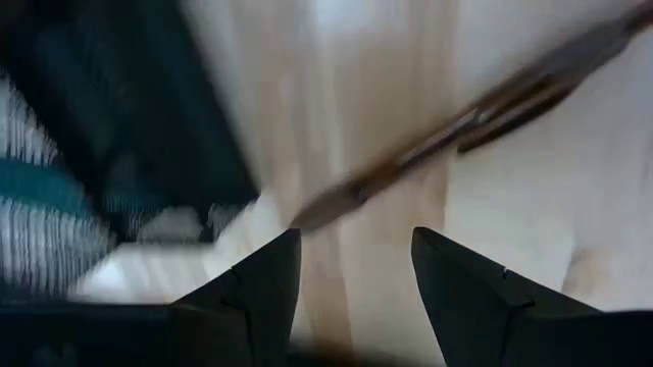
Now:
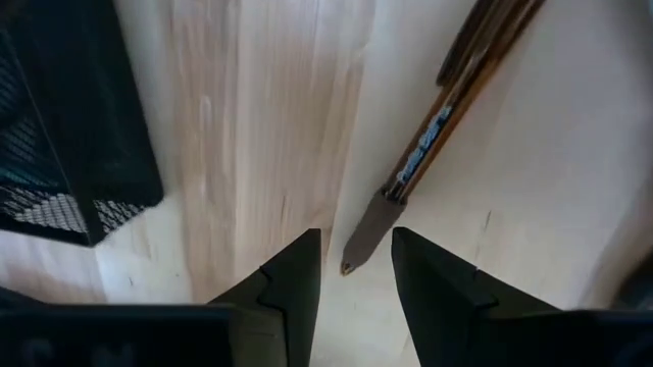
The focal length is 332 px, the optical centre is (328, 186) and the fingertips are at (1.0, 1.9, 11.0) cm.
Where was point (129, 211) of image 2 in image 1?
[229, 212]
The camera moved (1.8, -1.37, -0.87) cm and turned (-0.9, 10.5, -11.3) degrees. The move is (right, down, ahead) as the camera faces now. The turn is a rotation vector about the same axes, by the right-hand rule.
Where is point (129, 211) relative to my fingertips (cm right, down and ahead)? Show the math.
Match in image 1: (229, 212)
Lens distortion: small
Without the rotation = (229, 212) rotated by (0.9, -10.5, 11.3) degrees = (156, 181)
Shift in y = 181 - 211 = -30 px
Pixels from centre = 181 - 186 = -5 px
Depth = (focal length * move down - pixels from centre * move ahead) / shift = (332 * (-1.37) - (-5) * (-0.87)) / (-30) = (-454.84 - 4.35) / (-30) = -459.19 / (-30) = 15.3 cm
Right of the camera = (x - centre x) * depth / focal length = (129 - 328) * 15.3 / 332 = -9.2 cm
Down from the camera = (y - centre y) * depth / focal length = (211 - 186) * 15.3 / 332 = 1.2 cm
Offset = (right, down, depth) - fingertips = (-9.2, 1.2, 15.3) - (1.0, 1.9, 11.0) = (-10.2, -0.7, 4.3) cm
Is that point where the fingertips would close? no
